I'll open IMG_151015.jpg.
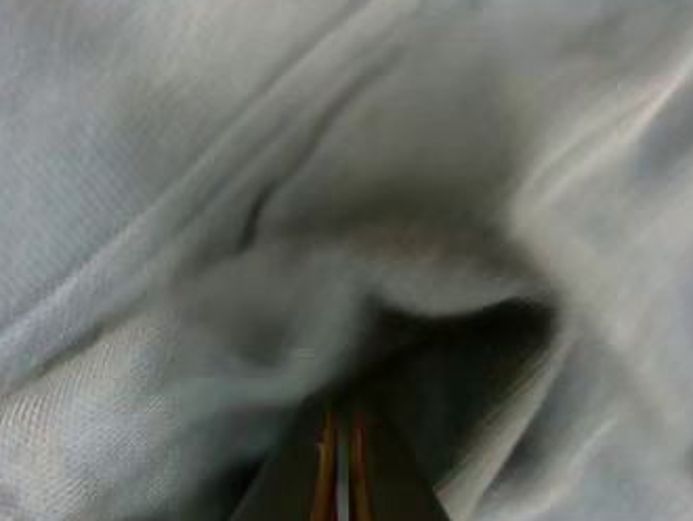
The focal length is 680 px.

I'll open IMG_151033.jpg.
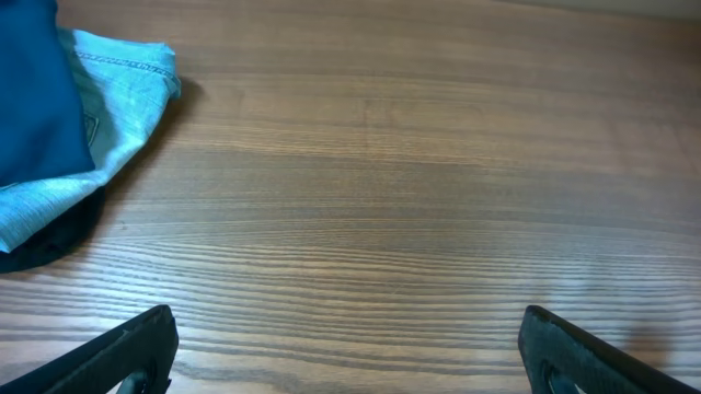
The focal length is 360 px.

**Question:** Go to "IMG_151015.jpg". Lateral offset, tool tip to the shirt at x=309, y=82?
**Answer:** 7mm to the left

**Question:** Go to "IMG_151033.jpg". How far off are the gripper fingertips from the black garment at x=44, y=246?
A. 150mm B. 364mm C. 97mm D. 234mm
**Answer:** B.

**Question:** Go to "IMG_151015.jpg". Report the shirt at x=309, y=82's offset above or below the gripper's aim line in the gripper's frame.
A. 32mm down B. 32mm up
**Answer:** B.

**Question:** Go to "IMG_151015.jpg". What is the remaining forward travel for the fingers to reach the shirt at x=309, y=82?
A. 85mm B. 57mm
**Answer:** B.

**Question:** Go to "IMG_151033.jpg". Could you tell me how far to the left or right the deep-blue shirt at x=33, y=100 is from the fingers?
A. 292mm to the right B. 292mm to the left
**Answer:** B.

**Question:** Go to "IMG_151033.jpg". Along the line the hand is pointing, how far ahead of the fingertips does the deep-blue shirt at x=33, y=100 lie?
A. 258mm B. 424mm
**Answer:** A.

